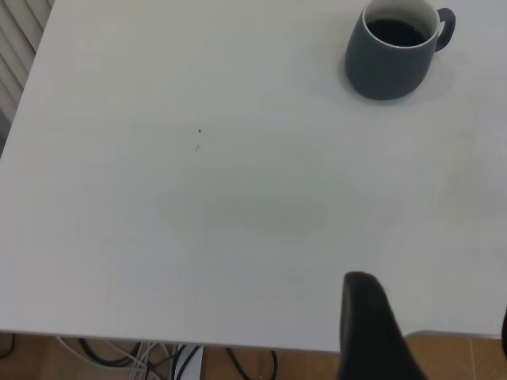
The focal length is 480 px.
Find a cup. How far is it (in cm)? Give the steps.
Pixel: (386, 66)
Endpoints: (352, 32), (430, 61)
Span in pixels = √((430 − 352)² + (61 − 32)²) = 83 px
Physical span ≈ 8.9 cm
Depth = focal length × physical span ÷ span in pixels = 480 × 8.9 ÷ 83 = 51.5 cm
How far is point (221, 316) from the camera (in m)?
0.46
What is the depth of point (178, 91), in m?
0.57
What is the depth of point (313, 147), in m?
0.54
